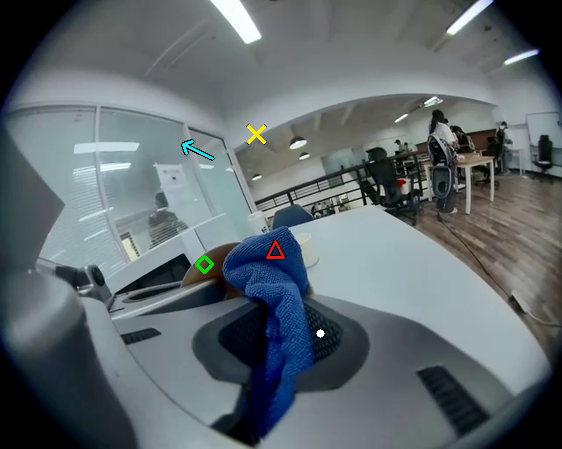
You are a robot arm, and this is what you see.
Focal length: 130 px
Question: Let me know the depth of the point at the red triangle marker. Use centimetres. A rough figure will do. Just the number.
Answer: 9

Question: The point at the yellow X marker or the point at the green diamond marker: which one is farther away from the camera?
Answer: point at the yellow X marker

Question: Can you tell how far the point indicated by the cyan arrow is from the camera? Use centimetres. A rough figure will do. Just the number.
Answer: 118

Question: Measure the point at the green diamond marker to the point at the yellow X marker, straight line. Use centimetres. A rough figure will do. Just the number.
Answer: 256

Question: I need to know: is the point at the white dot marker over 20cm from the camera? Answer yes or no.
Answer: No

